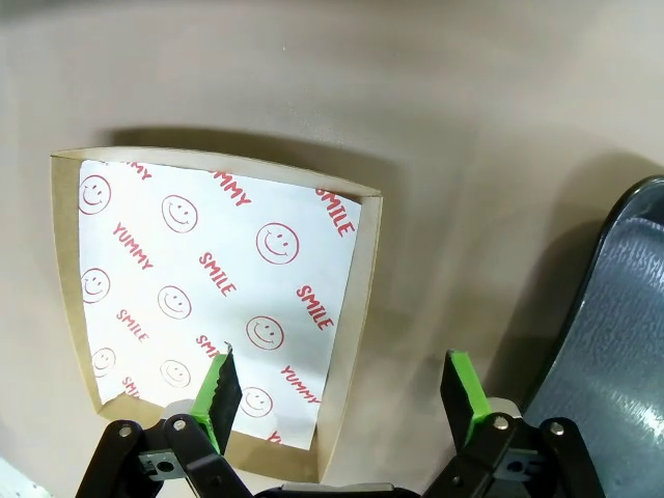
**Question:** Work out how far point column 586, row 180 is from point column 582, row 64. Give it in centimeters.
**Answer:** 4.6 cm.

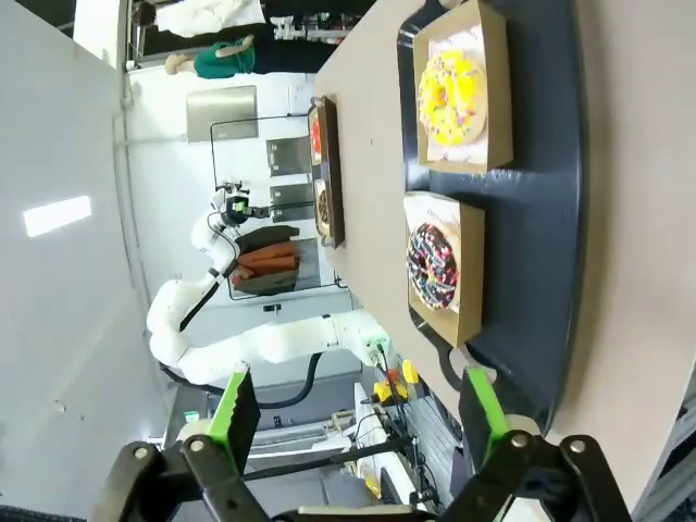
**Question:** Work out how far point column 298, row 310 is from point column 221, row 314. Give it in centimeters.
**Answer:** 91.0 cm.

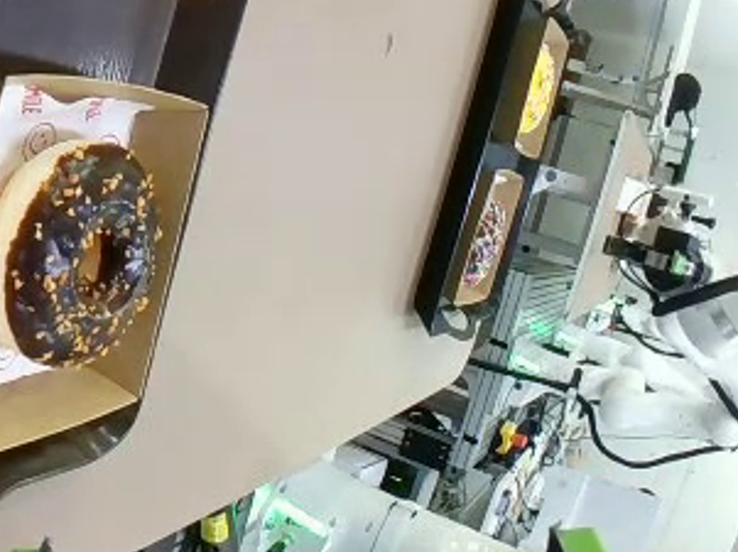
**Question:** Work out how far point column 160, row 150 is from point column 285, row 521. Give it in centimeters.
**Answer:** 78.5 cm.

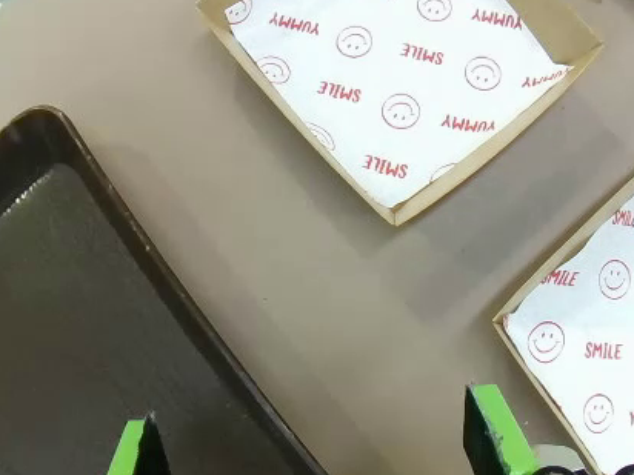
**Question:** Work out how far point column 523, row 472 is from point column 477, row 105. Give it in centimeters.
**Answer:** 19.0 cm.

